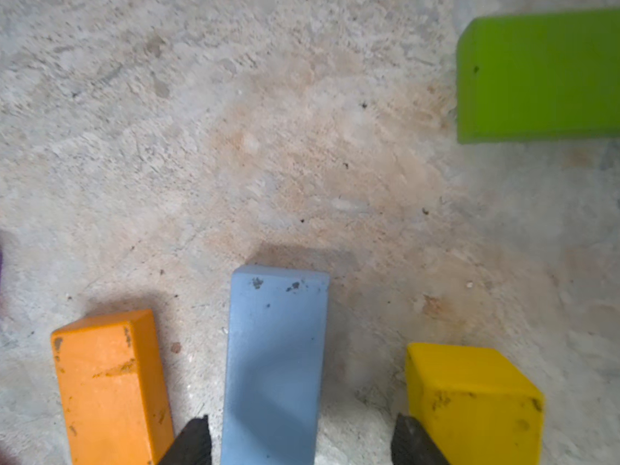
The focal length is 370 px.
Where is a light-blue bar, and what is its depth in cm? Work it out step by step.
Position in the image: (277, 370)
Opposite edges: (225, 374), (321, 382)
Size in pixels = √((321 − 225)² + (382 − 374)²) = 96 px
Actual size ≈ 2.9 cm
Depth = focal length × actual size / size in pixels = 370 × 2.9 / 96 = 11.2 cm
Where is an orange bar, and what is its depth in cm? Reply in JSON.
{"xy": [109, 404], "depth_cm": 11.9}
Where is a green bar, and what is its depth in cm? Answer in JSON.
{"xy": [591, 71], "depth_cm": 9.8}
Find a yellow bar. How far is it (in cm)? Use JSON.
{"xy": [476, 416], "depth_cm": 9.3}
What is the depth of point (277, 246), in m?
0.123
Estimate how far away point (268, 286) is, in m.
0.109
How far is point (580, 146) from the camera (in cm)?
11.2
